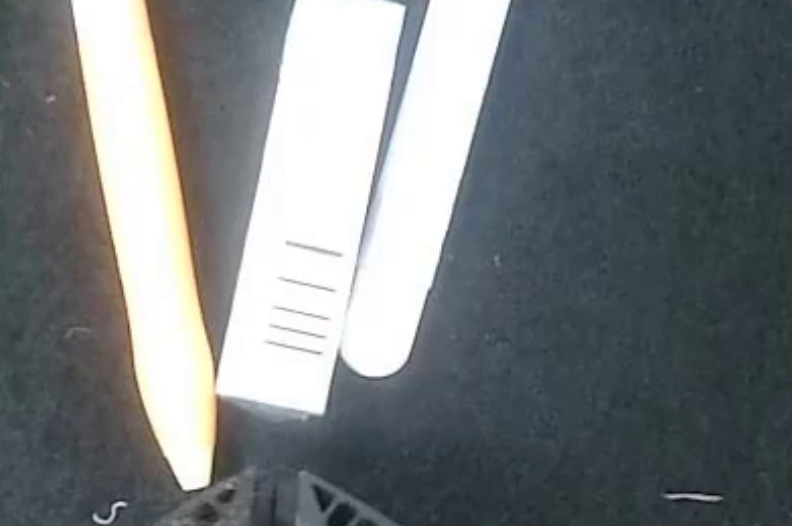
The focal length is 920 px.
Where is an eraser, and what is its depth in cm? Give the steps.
Position in the image: (306, 191)
Opposite edges: (257, 186), (366, 208)
Size in the image = √((366 − 257)² + (208 − 186)²) = 111 px
Real size ≈ 1.6 cm
Depth = focal length × real size ÷ size in the image = 920 × 1.6 ÷ 111 = 13.3 cm
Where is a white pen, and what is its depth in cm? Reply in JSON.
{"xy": [432, 130], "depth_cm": 14.0}
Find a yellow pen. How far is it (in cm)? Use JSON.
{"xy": [140, 191], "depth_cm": 13.4}
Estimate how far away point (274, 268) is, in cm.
12.7
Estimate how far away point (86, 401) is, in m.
0.138
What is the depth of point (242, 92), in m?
0.144
